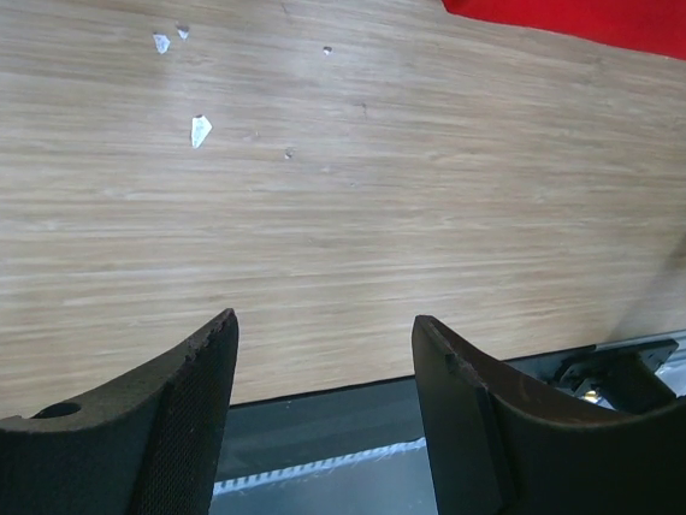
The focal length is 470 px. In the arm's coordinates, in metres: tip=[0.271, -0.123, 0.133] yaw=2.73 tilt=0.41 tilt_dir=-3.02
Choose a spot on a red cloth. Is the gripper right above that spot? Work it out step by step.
Red cloth: pixel (657, 12)
Where the gripper would land: (244, 154)
Error right in the image ≈ 0.227 m
Error up in the image ≈ 0.058 m
Image right, in the arm's axes = (cos(yaw), sin(yaw)) = (cos(2.73), sin(2.73)) = (-0.916, 0.400)
Image up, in the arm's axes = (-sin(yaw), cos(yaw)) = (-0.400, -0.916)
Move = error right × image right + error up × image up = 0.227 × (-0.916, 0.400) + 0.058 × (-0.400, -0.916) = (-0.231, 0.038) m
Goal = tip + move = (0.271, -0.123) + (-0.231, 0.038) = (0.040, -0.085) m
Distance to move = √((-0.231)² + 0.038²) = 0.234 m
Lined up (within 0.02 m)? 0.234 ≥ 0.02, so no
